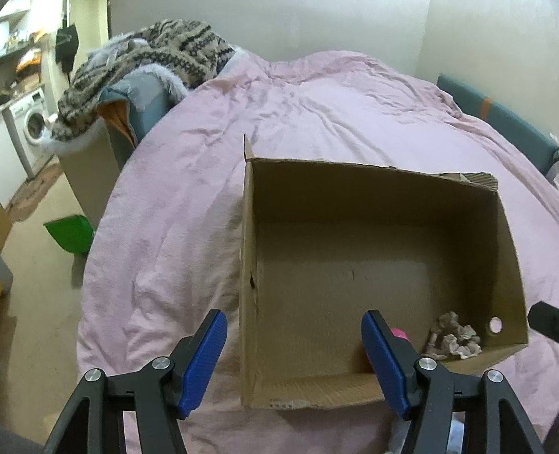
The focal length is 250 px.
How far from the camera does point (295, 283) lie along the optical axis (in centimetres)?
26.0

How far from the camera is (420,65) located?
1378 mm

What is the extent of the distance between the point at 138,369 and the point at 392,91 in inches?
54.12

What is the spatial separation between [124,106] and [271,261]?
377mm

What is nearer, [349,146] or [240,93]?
[349,146]

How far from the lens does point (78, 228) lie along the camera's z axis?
0.776 meters

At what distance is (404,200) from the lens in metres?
0.244

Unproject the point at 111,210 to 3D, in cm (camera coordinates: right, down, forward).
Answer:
(-24.8, -2.8, 31.1)

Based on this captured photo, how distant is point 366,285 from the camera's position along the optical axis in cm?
26.1

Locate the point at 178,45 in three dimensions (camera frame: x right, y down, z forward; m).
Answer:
(-0.319, -0.569, 0.584)

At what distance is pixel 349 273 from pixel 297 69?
130.0 cm

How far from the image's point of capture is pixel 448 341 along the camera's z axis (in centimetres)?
20.1

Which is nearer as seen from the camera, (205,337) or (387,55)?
(205,337)

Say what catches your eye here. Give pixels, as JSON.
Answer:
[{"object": "green bin", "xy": [71, 234]}, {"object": "beige lace scrunchie", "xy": [454, 338]}, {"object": "open cardboard box", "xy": [252, 255]}, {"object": "teal headboard", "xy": [501, 128]}]

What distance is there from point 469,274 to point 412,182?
16.5cm

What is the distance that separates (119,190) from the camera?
331 millimetres

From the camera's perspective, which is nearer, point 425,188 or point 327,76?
point 425,188

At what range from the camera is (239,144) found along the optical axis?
0.506m
